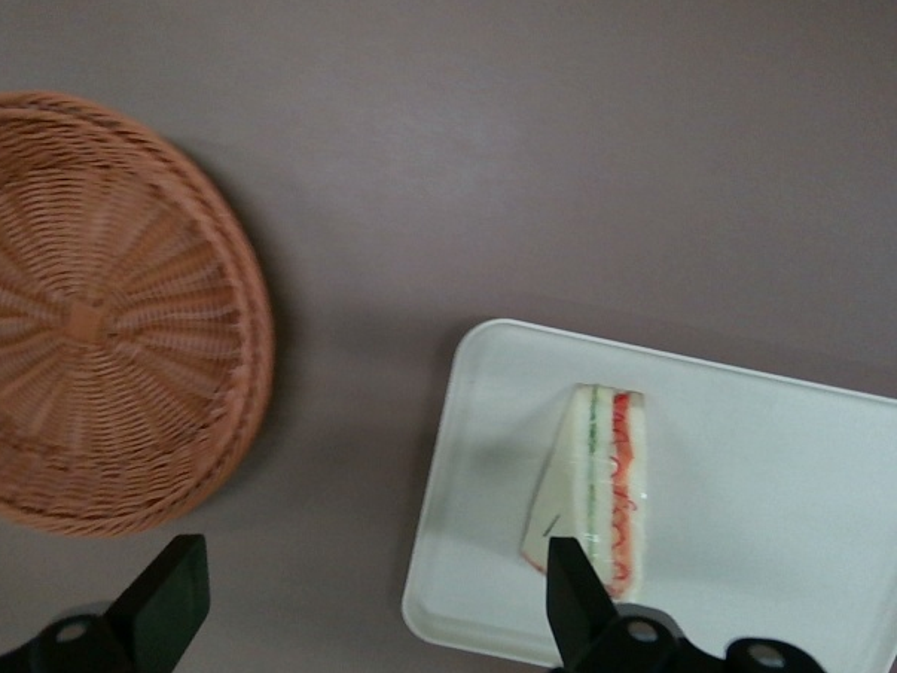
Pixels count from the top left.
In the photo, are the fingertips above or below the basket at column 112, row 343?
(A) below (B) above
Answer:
(A) below
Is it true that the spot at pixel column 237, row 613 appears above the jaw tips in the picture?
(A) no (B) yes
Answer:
(A) no
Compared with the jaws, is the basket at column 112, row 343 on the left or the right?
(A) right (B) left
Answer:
(B) left
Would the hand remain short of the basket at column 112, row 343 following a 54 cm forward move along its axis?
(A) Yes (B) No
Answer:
(B) No
